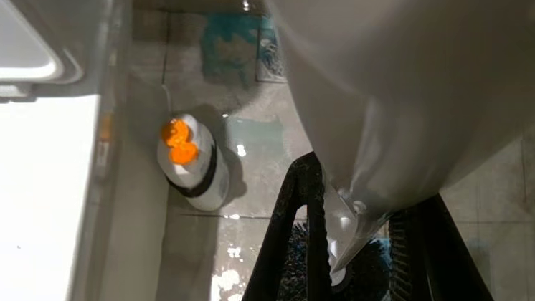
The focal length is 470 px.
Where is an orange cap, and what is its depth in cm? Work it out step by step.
Position in the image: (176, 130)
Opposite edges: (170, 120), (188, 164)
Size in pixels = √((188 - 170)² + (164 - 120)²) = 48 px
Physical size ≈ 5.4 cm
Depth = focal length · physical size / size in pixels = 470 · 5.4 / 48 = 52.9 cm
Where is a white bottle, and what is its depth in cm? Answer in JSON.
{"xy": [191, 162], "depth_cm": 51.6}
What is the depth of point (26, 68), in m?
0.307
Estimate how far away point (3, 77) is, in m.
0.313
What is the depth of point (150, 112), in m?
0.697
